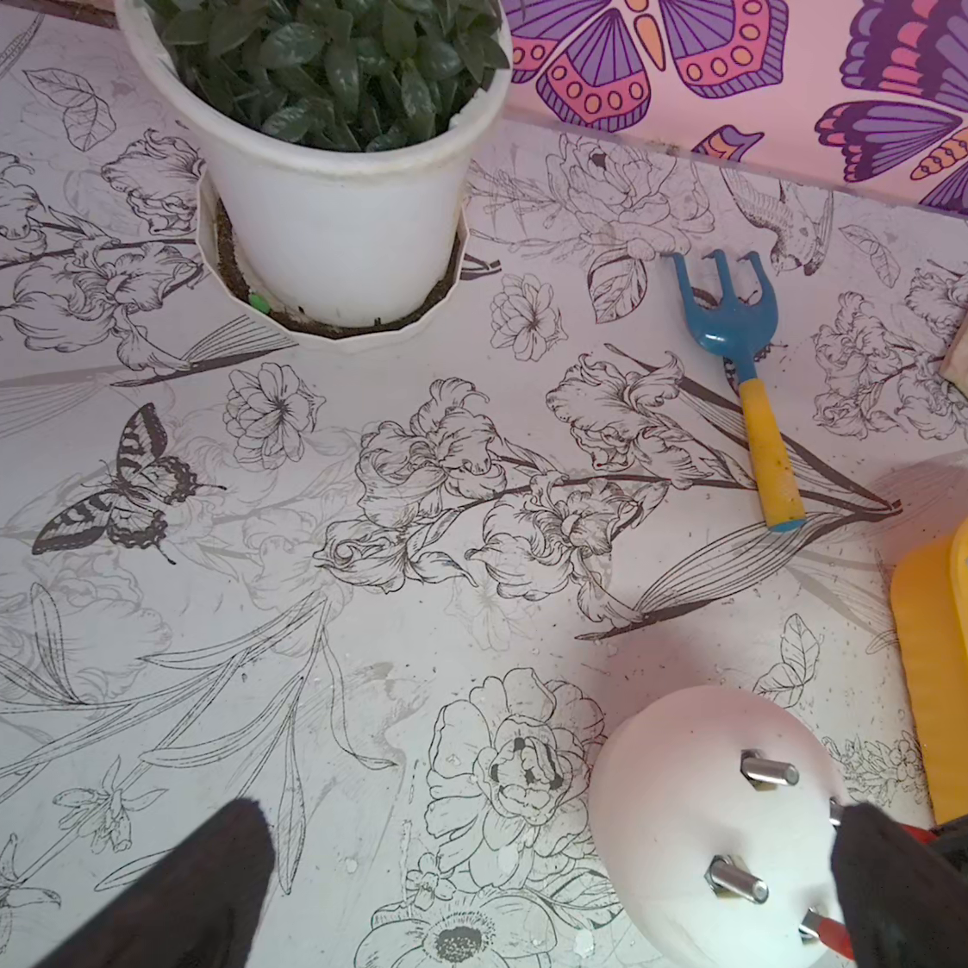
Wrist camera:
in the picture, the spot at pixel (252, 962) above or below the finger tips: below
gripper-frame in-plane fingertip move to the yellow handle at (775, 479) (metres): right 0.149, down 0.073
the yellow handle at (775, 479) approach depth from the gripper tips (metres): 0.296
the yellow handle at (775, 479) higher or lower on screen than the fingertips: higher
